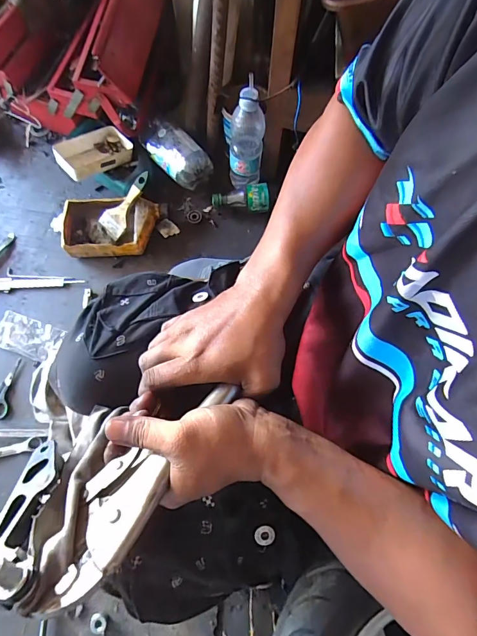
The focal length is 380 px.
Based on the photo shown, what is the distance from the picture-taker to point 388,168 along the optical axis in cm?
26.1

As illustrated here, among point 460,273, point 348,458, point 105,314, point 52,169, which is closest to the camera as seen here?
point 460,273

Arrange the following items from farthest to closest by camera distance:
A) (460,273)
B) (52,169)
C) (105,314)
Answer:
(52,169)
(105,314)
(460,273)

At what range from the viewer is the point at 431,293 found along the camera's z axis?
24.0 cm

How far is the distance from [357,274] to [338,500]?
16.9 centimetres

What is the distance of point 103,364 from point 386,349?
26.7 cm

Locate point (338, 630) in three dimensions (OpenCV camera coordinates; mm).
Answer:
(134, 426, 548)

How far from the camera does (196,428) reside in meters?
0.265

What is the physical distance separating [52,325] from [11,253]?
0.198 m

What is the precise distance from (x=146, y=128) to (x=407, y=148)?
73.2 centimetres

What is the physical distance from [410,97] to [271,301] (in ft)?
0.555

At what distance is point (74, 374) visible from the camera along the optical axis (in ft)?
1.270

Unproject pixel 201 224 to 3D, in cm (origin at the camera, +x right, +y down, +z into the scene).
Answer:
(-8.5, -20.9, 83.0)

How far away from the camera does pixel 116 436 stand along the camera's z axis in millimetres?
278

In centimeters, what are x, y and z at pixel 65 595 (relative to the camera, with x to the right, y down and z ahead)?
(-10.3, 16.3, 22.5)

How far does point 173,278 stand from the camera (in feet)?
1.491

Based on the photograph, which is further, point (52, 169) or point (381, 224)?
point (52, 169)

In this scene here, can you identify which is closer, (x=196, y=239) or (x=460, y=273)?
(x=460, y=273)

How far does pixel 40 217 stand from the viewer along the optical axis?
82.0cm

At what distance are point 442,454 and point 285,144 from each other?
0.659 meters

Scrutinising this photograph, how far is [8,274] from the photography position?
0.780m

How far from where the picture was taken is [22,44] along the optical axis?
760 millimetres

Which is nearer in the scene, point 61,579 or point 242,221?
point 61,579
